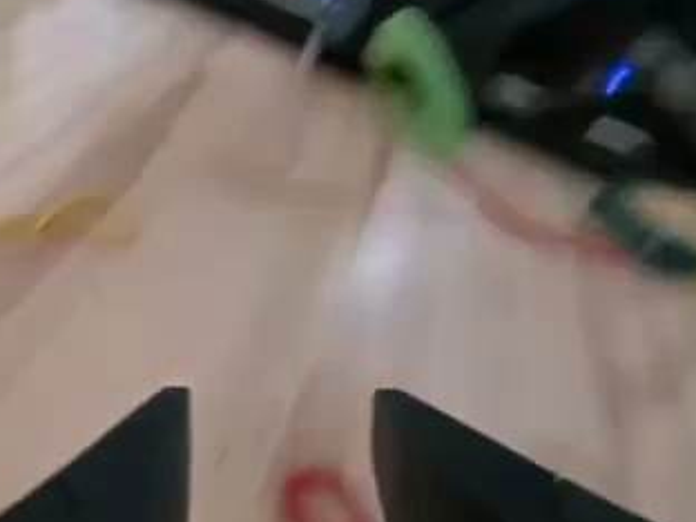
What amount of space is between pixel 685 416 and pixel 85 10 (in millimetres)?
458

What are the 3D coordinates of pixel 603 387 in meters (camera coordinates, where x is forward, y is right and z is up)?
(0.375, 0.122, -0.062)

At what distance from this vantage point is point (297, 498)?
0.769 feet

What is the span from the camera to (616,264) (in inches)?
20.12

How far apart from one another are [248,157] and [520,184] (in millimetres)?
230

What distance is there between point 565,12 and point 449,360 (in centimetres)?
15.5

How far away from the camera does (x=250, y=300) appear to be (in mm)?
311

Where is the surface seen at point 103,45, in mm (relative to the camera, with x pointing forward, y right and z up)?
(471, -163, 145)

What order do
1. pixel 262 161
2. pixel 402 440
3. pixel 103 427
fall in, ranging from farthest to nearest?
pixel 262 161 > pixel 103 427 > pixel 402 440

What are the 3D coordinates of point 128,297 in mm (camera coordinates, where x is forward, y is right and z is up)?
(278, -88, -15)

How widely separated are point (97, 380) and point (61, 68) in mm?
258

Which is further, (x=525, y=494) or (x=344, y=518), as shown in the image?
(x=344, y=518)

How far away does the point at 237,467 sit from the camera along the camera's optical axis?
0.767ft

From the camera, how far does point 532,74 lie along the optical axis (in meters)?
0.28

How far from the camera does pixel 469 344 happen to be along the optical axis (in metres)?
0.36

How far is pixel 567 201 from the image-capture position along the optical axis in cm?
57.1

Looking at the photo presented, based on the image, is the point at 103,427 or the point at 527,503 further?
the point at 103,427

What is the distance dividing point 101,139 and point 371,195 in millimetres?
165

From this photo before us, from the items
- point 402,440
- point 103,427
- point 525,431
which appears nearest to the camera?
point 402,440

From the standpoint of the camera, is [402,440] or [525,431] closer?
[402,440]

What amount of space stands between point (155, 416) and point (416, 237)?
0.34 m

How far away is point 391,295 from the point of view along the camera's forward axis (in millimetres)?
364

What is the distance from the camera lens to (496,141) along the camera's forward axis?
620 mm
